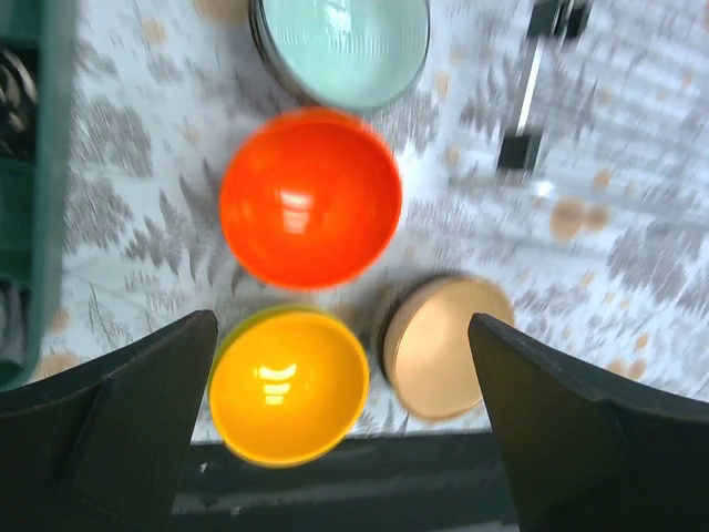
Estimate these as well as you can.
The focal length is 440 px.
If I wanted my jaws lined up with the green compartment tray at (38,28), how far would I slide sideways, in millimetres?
140 millimetres left
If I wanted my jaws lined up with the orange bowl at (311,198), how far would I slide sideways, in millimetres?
22 millimetres left
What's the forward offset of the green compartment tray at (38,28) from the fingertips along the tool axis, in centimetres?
12.8 centimetres
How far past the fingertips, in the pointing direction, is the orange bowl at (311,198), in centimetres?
14.0 centimetres
